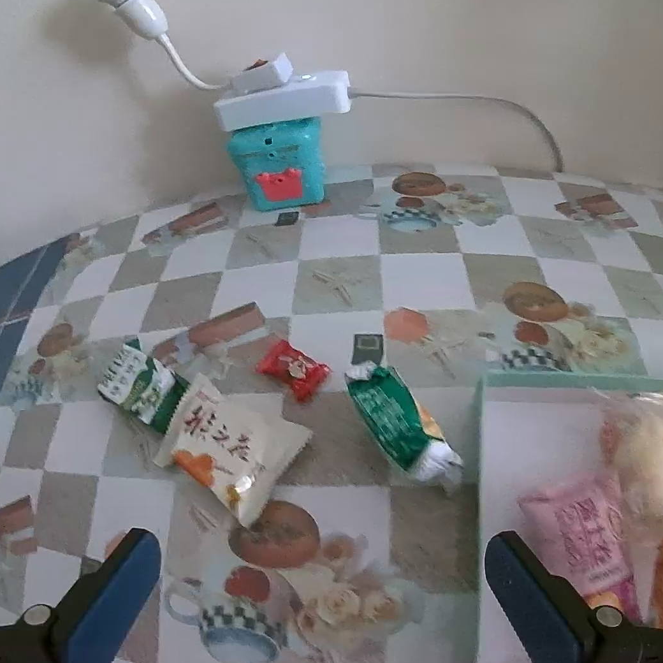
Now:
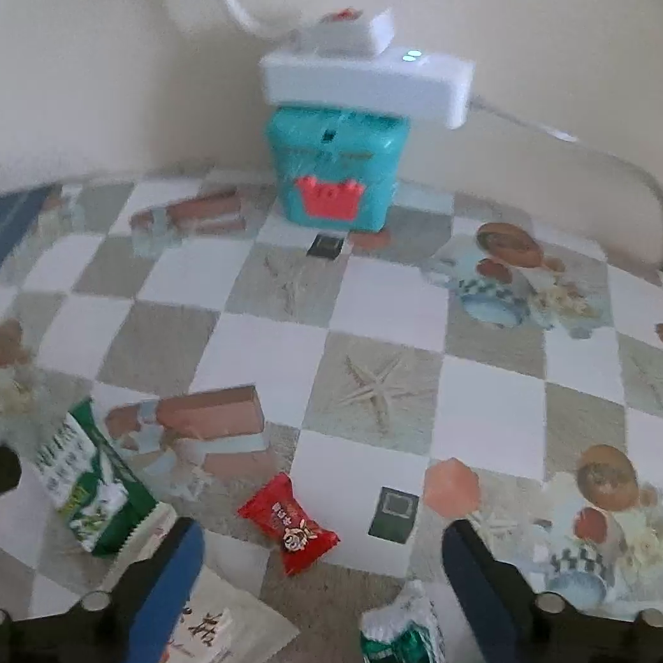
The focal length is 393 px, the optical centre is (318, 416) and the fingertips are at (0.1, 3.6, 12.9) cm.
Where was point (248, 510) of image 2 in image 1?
[262, 366]
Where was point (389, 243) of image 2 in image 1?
[330, 206]
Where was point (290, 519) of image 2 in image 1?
[291, 357]
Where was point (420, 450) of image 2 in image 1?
[376, 307]
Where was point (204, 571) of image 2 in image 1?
[235, 407]
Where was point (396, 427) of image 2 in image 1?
[356, 299]
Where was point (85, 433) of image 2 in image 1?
[138, 350]
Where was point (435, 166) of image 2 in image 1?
[352, 150]
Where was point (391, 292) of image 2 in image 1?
[336, 231]
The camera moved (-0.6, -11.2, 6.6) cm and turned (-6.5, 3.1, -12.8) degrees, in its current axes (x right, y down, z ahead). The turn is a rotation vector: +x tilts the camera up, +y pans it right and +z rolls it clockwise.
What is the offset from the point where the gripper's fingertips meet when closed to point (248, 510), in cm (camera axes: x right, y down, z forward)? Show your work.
Match in image 1: (262, 366)
Lens distortion: small
With the camera's turn undone = (262, 366) rotated by (6.5, -3.1, 12.8) degrees = (257, 305)
Disparity in y = 305 - 510 = -205 px
Pixels from centre = 305 - 416 = -111 px
Depth = (focal length * move down - pixels from centre * move ahead) / disparity = (393 * (-11.2) - (-111) * 6.6) / (-205) = (-4401.6 - (-732.6)) / (-205) = -3669 / (-205) = 17.9 cm
Right of the camera ≈ -3.3 cm
Down from the camera ≈ 4.4 cm
From the fingertips = (right, down, depth) - fingertips = (-3.3, 4.4, 17.9) - (0.1, 3.6, 12.9) = (-3.4, 0.8, 5.0) cm
Between the fingers? no
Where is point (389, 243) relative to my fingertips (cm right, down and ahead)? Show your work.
Match in image 1: (330, 206)
Lens distortion: too large to triangulate
Depth by eye ≈ 24.2 cm
Right of the camera ≈ 4.7 cm
Down from the camera ≈ -11.5 cm
From the fingertips = (right, down, depth) - fingertips = (4.7, -11.5, 24.2) - (0.1, 3.6, 12.9) = (4.6, -15.1, 11.3) cm
Between the fingers? no
